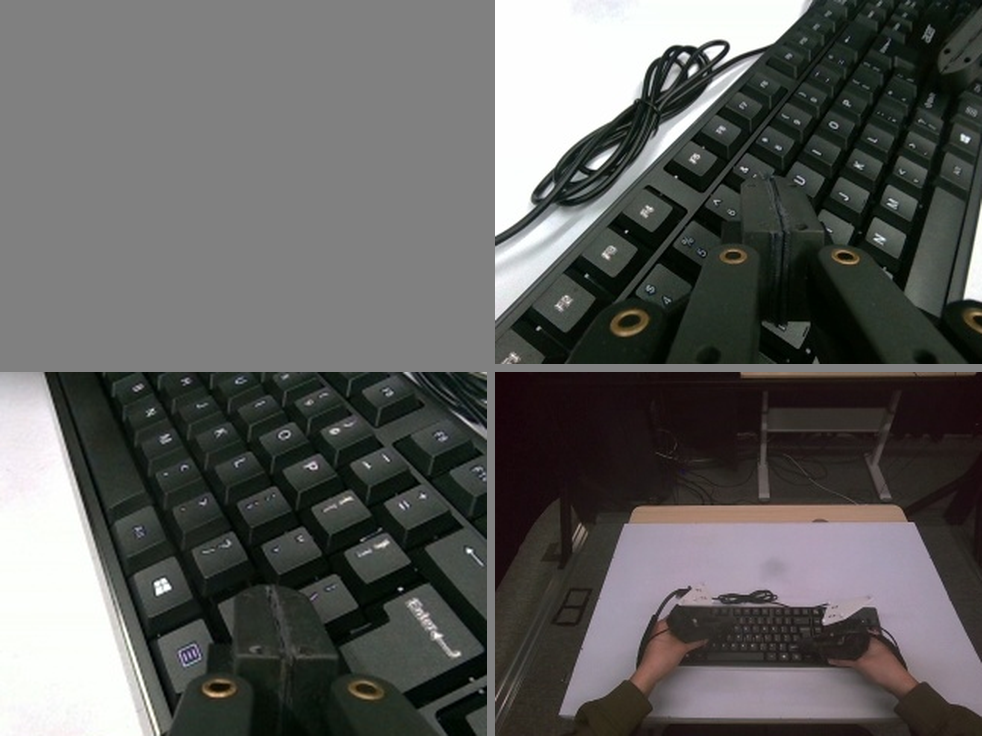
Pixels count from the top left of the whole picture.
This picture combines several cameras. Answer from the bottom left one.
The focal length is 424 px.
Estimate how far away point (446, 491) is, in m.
0.12
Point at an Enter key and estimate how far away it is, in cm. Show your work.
Location: (423, 633)
Endpoints: (388, 622), (444, 689)
Apparent span = √((444 - 388)² + (689 - 622)²) = 87 px
Actual span ≈ 2.0 cm
Distance = focal length · actual span / apparent span = 424 · 2.0 / 87 = 9.7 cm
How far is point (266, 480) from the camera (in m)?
0.14
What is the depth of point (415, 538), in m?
0.12
